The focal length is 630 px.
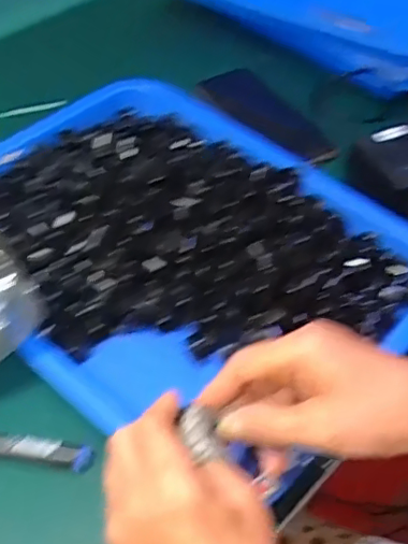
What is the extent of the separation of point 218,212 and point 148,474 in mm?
259

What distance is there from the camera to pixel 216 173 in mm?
533

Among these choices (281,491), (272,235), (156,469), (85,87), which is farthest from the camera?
(85,87)

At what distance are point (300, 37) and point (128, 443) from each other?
495mm

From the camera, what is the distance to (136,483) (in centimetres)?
29.7

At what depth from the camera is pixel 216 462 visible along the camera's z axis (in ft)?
1.076

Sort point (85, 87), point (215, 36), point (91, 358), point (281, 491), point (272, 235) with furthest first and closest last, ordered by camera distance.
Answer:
1. point (85, 87)
2. point (215, 36)
3. point (272, 235)
4. point (91, 358)
5. point (281, 491)

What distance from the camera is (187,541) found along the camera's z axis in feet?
0.915

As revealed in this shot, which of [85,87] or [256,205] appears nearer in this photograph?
[256,205]

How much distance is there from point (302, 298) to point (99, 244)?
0.162 meters

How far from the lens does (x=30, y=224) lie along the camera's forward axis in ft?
1.679

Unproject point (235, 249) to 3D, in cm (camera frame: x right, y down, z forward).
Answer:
(2.4, -1.7, 48.2)

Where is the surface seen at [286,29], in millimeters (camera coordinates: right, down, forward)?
(85, -250, 670)

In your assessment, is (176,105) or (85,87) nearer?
(176,105)

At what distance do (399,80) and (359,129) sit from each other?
61mm

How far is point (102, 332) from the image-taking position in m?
0.465

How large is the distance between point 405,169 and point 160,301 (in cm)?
24.9

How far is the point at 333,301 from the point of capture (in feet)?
1.577

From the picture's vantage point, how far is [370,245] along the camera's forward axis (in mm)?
531

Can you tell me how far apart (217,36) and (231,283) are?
34.1 centimetres

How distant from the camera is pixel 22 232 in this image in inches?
20.07

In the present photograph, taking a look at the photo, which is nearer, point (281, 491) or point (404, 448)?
point (404, 448)

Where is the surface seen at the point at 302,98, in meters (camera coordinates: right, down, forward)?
(0.105, -0.185, 0.688)
